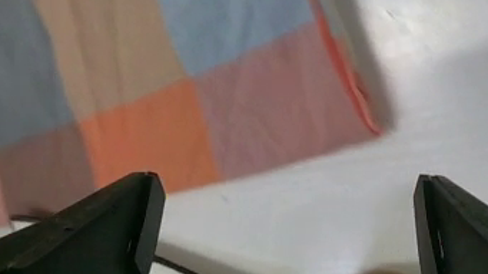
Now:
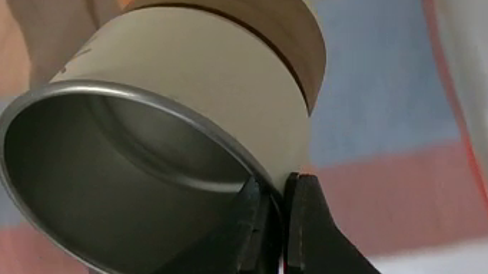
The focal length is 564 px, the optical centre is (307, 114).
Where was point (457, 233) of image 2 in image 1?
[332, 133]
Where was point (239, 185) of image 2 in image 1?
moved
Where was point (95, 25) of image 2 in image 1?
out of view
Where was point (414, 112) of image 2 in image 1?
out of view
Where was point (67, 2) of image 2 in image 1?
out of view
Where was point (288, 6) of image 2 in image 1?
moved
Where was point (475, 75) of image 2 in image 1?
out of view
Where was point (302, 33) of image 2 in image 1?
moved
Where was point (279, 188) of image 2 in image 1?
on the gripper
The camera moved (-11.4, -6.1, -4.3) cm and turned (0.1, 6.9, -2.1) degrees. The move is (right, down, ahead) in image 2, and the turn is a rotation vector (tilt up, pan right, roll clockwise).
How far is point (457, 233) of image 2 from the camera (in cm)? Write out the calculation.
Match in image 1: (332, 133)
Lens distortion: small
Corrected for the turn = (332, 133) rotated by (-0.1, -6.9, 2.1) degrees = (263, 134)
Shift in x = 263 - 457 = -194 px
Pixels from centre = 263 - 307 = -44 px
Depth = (focal length * move right - pixels from centre * move ahead) / shift = (564 * (-11.4) - (-44) * (-4.3)) / (-194) = (-6429.6 - 189.2) / (-194) = -6618.8 / (-194) = 34.1 cm
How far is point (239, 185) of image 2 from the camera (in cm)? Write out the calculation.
Match in image 1: it moved, so can't triangulate
Estimated depth: about 17.7 cm
